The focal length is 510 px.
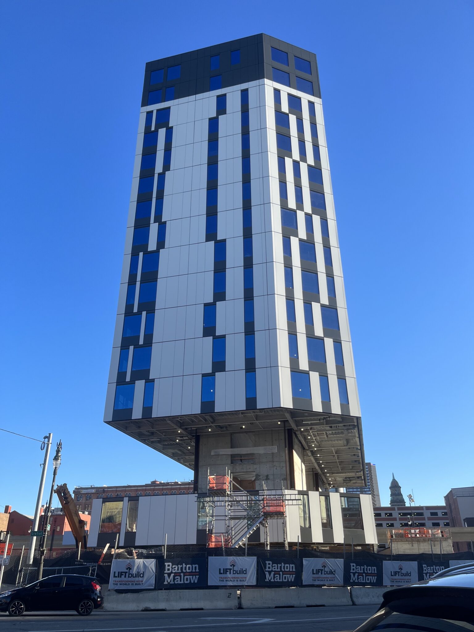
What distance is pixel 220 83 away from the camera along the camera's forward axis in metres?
59.0

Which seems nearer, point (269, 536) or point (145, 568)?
point (145, 568)

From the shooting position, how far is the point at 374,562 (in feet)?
81.6

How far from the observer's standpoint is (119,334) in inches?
1929

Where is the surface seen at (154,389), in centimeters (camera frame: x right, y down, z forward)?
(-733, 654, 4478)

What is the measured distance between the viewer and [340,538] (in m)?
43.2

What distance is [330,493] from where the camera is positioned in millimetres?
43656

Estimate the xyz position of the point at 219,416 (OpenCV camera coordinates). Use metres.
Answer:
(-1.51, 8.71, 43.88)

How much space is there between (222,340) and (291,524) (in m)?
16.3

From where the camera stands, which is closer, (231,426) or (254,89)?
(231,426)

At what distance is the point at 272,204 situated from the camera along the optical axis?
50062mm

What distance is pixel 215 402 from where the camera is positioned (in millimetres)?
42688

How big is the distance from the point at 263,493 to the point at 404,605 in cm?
4021

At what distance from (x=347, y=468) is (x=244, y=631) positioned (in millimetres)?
58358

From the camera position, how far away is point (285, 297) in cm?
4659

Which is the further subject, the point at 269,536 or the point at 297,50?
the point at 297,50

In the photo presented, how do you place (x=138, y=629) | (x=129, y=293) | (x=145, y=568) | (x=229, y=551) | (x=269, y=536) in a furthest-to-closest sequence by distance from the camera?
(x=129, y=293) > (x=269, y=536) > (x=229, y=551) > (x=145, y=568) > (x=138, y=629)

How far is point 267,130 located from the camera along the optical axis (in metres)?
53.8

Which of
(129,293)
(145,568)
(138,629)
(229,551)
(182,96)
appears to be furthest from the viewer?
(182,96)

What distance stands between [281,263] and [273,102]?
20.7 m

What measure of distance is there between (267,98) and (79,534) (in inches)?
1866

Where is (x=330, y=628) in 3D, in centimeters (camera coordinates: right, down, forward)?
(268, 891, 1444)

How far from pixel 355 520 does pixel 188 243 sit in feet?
98.8
